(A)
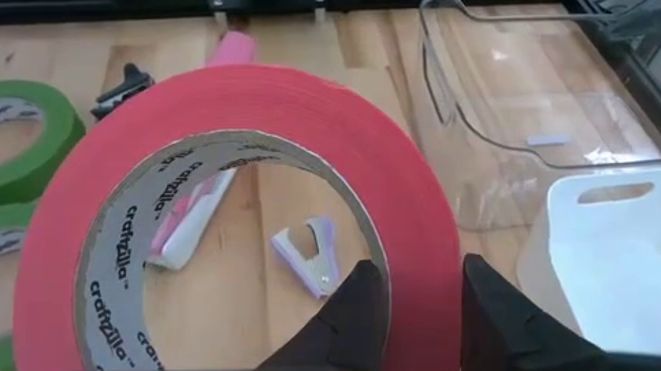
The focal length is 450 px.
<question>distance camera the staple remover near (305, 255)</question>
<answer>Around 32.6 cm.</answer>
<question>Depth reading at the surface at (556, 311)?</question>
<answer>Around 26.1 cm.</answer>
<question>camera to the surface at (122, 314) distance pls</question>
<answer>Around 12.9 cm.</answer>
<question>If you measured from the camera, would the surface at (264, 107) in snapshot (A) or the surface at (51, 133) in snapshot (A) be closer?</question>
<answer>The surface at (264, 107) in snapshot (A).</answer>
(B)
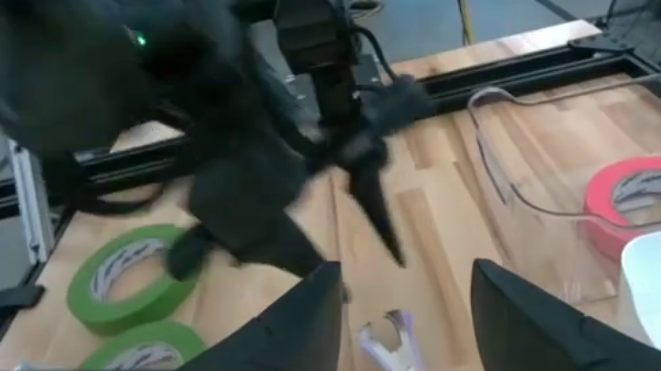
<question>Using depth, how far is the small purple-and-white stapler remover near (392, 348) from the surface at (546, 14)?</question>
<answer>Around 294.8 cm.</answer>
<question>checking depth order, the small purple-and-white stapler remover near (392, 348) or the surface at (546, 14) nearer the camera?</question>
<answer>The small purple-and-white stapler remover near (392, 348).</answer>
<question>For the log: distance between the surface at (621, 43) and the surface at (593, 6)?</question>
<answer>Around 258.9 cm.</answer>
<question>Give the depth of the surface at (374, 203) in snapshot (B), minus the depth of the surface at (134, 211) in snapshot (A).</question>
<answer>12.4 cm.</answer>
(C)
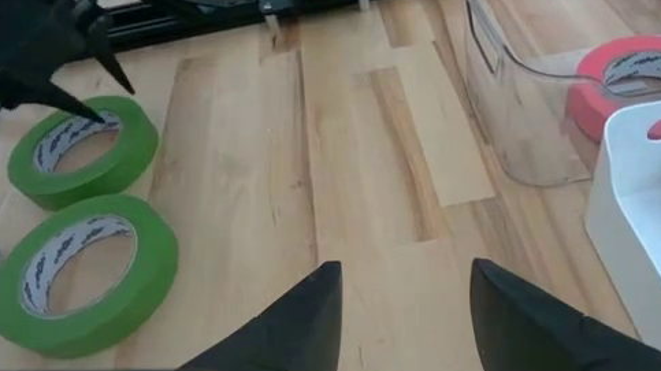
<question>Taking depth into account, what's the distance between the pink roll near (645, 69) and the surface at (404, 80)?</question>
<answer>Around 20.2 cm.</answer>
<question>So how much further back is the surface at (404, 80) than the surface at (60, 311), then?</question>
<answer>Around 9.2 cm.</answer>
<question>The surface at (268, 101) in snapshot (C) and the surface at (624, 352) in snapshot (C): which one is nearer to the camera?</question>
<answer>The surface at (624, 352) in snapshot (C).</answer>
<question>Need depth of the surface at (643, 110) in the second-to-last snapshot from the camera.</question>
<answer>Around 47.2 cm.</answer>
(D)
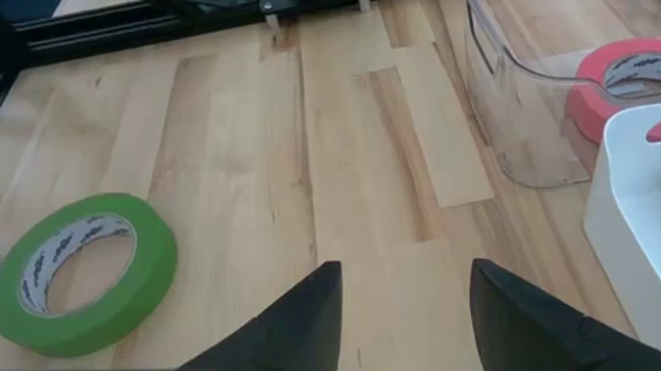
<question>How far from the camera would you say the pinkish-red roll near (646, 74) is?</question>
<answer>Around 34.8 cm.</answer>
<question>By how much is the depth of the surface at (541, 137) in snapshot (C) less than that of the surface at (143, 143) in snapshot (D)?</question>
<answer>8.7 cm.</answer>
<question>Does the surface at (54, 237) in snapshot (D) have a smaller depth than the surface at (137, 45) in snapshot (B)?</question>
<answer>No.</answer>
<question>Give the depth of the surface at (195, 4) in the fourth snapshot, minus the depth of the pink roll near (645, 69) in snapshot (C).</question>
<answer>16.6 cm.</answer>
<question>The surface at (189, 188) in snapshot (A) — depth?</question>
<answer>Around 14.6 cm.</answer>
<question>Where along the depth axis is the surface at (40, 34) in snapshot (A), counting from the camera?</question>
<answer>Around 47.7 cm.</answer>
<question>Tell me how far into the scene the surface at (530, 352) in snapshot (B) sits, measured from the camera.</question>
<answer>Around 7.2 cm.</answer>
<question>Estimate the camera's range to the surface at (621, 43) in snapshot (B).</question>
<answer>Around 55.2 cm.</answer>
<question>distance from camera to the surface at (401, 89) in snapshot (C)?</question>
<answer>Around 40.9 cm.</answer>
